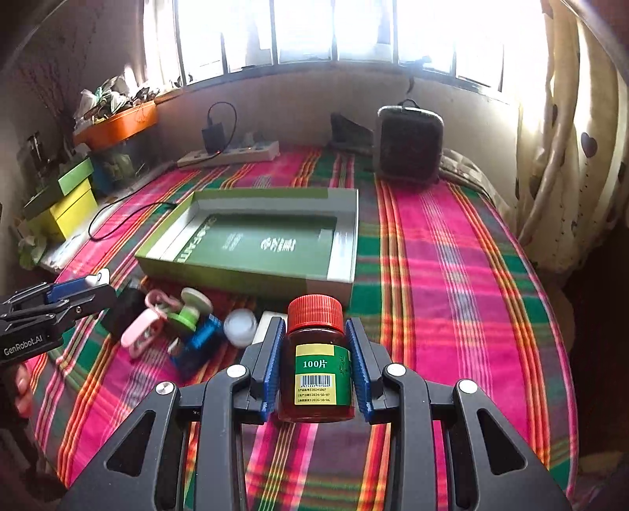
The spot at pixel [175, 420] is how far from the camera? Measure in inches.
It's about 2.1 in away.
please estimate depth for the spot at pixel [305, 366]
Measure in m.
Approximately 0.084 m.
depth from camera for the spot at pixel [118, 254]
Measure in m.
The depth is 0.286 m.
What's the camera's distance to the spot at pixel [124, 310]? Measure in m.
0.186 m from the camera.
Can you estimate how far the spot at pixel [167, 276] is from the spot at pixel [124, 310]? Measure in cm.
Best guess: 6.4 cm.
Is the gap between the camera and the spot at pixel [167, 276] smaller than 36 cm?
yes
